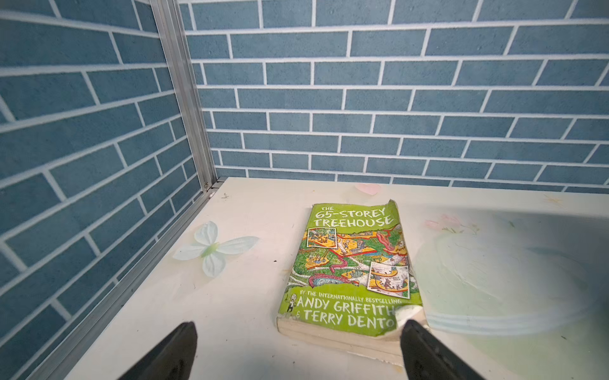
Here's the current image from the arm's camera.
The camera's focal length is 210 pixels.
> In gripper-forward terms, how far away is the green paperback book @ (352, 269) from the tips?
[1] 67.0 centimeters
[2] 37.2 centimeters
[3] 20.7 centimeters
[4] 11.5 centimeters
4
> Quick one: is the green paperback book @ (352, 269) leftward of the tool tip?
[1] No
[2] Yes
1
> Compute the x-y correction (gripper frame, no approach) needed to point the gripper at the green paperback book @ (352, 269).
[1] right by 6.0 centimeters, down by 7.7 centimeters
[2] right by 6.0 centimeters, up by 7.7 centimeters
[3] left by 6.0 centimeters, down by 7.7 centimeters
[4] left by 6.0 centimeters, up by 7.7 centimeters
1
